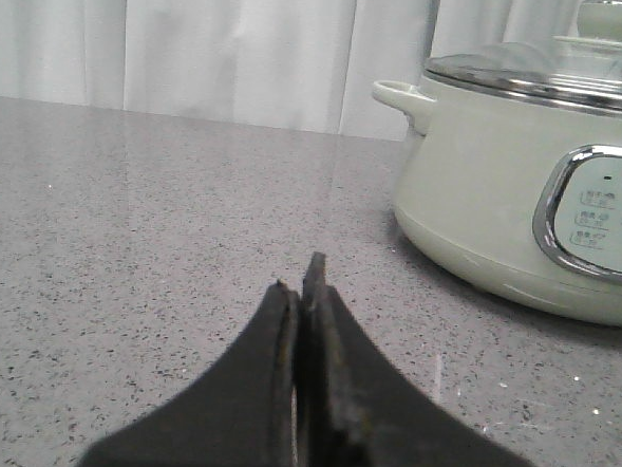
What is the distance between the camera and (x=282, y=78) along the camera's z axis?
2.432 ft

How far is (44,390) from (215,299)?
105 mm

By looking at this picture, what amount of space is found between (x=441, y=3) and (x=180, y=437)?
73.8 cm

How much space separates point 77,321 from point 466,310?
228mm

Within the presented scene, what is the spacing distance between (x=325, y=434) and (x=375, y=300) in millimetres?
259

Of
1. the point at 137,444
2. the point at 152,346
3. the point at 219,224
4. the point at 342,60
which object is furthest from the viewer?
the point at 342,60

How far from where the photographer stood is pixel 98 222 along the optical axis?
15.43 inches

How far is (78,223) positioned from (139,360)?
0.17 m

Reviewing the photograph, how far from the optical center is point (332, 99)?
75.3 centimetres

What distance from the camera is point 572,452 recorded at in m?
0.23

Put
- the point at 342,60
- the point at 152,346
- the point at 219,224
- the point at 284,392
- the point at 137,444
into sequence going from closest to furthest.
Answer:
1. the point at 137,444
2. the point at 284,392
3. the point at 152,346
4. the point at 219,224
5. the point at 342,60

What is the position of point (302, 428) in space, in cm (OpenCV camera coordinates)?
(-0.2, 3.8, 10.3)

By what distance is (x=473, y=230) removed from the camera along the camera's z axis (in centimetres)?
32.2

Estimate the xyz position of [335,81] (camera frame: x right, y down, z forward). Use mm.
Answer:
(35, -220, 741)

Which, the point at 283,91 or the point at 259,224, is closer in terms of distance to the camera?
the point at 259,224

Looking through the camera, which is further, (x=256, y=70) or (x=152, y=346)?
(x=256, y=70)

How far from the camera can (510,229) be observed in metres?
0.31

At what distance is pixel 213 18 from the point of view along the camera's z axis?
701 mm

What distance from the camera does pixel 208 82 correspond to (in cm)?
73.9

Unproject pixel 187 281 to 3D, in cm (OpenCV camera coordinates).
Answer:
(-7.7, 3.0, 32.7)

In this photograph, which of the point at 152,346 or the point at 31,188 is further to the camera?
the point at 31,188

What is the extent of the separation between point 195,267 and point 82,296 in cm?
7.1

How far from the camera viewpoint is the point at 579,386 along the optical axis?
0.28 m
